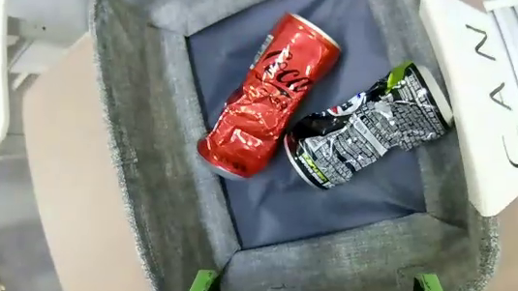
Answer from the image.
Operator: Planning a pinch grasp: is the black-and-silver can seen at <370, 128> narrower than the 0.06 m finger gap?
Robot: Yes
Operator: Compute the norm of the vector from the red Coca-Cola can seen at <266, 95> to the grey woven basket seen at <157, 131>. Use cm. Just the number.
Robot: 9.9
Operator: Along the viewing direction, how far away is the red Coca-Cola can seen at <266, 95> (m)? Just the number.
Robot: 0.237
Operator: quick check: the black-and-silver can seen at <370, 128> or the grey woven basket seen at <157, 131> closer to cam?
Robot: black-and-silver can
